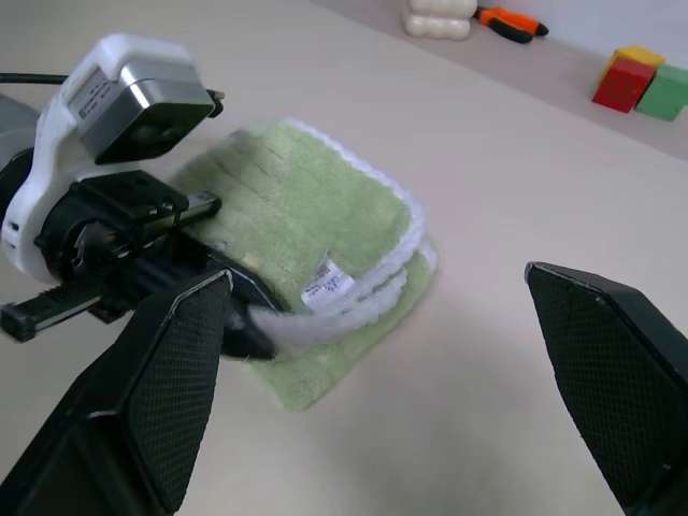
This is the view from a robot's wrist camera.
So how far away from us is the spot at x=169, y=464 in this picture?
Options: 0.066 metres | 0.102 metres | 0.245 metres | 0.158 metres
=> 0.066 metres
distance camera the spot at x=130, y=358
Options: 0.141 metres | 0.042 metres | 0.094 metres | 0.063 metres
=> 0.063 metres
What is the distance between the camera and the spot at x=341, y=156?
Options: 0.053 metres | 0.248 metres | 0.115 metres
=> 0.248 metres
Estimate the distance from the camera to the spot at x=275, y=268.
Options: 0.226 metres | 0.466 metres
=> 0.226 metres
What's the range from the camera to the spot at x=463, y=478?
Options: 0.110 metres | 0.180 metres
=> 0.180 metres
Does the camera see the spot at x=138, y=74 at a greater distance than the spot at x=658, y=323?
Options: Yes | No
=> Yes
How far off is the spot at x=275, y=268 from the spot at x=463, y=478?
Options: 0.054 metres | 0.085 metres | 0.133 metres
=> 0.133 metres
